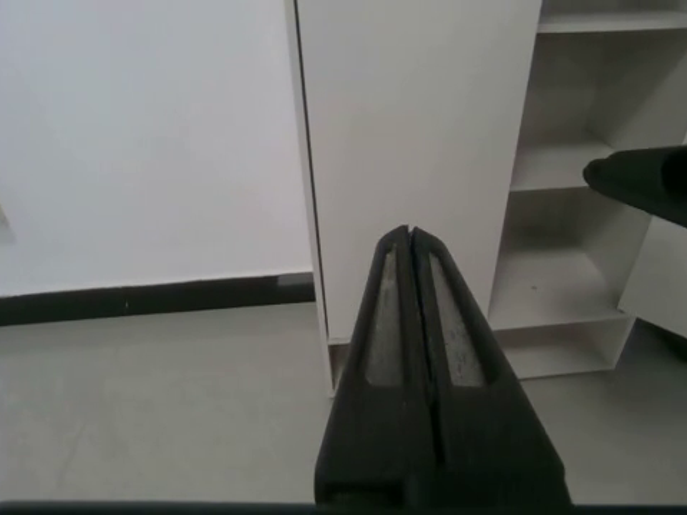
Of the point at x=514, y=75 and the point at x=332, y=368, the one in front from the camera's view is the point at x=514, y=75.
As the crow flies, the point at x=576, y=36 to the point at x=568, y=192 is 12 inches.
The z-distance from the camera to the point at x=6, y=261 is 37 inches.
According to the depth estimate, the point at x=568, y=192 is 37 inches from the camera.
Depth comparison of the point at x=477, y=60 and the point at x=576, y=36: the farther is the point at x=576, y=36.
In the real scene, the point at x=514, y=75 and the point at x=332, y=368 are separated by 20 inches, point to point.
